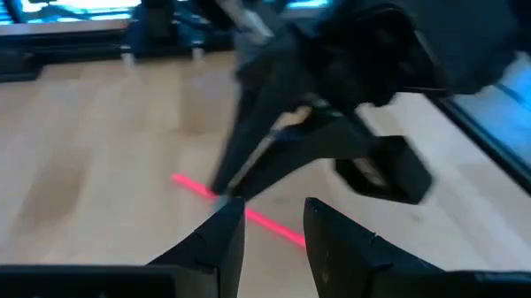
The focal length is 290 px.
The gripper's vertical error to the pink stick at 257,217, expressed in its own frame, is 76 millimeters down.
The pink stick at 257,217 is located 145 millimeters from the end effector's fingertips.
